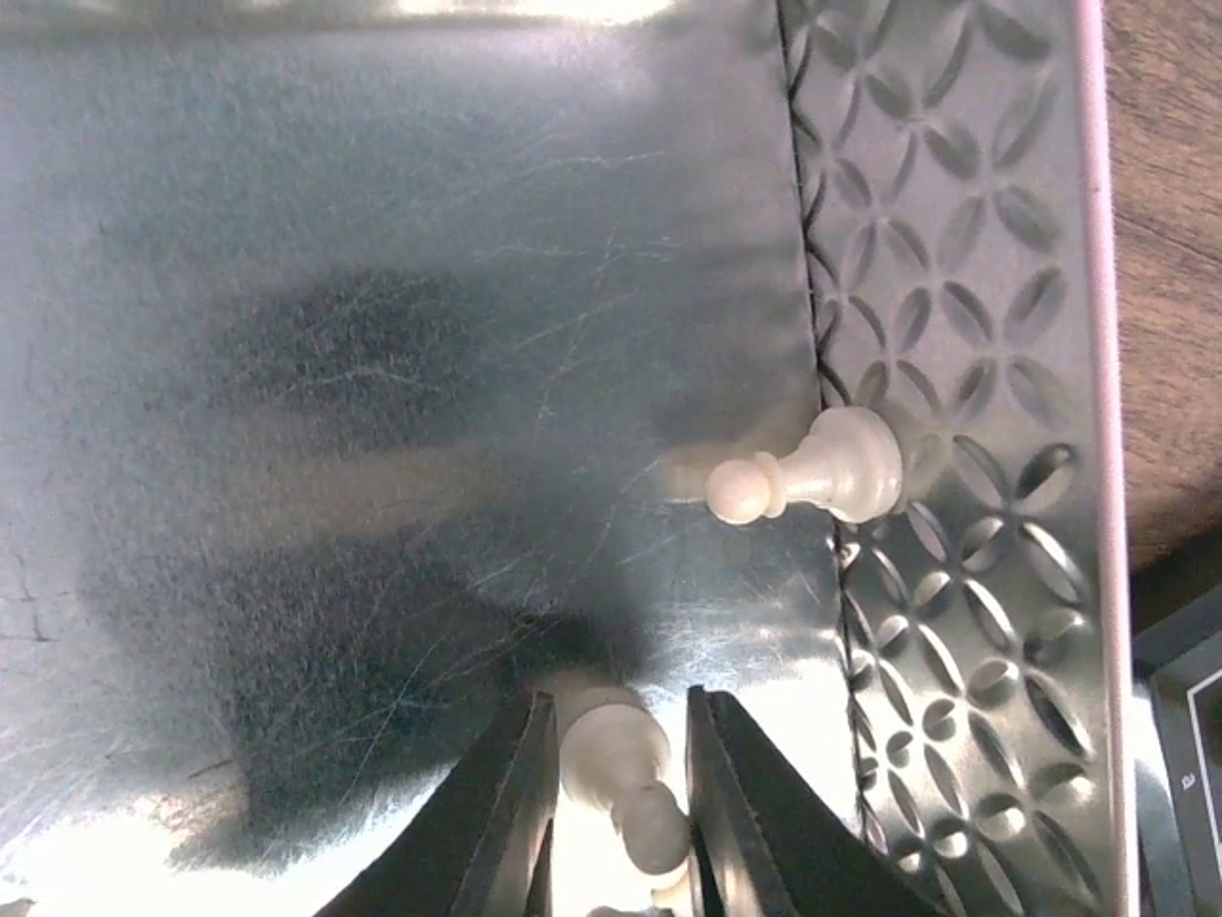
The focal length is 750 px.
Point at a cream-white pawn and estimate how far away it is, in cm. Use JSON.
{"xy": [846, 469], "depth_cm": 9.6}
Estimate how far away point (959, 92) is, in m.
0.076
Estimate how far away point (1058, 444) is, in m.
0.073
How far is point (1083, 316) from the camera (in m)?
0.068
